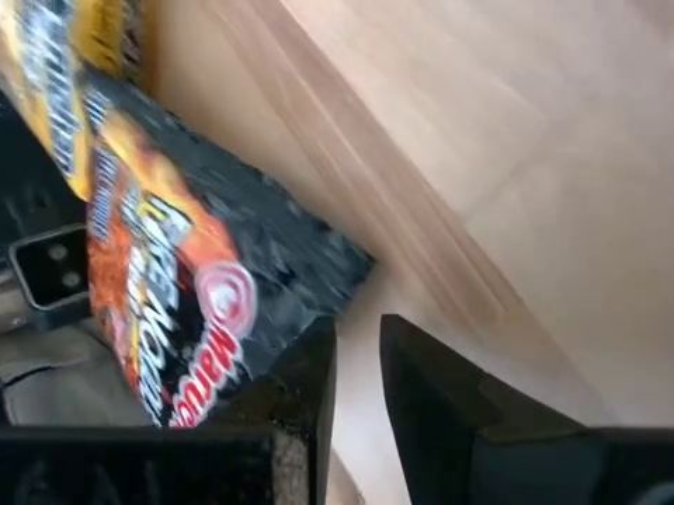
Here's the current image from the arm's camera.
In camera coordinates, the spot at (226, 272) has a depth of 131 mm.
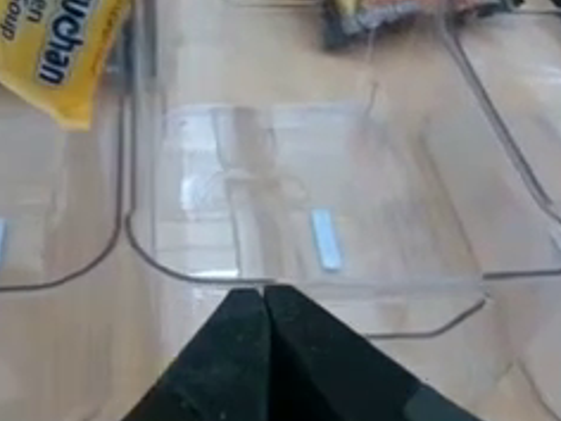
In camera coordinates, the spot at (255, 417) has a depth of 69 mm.
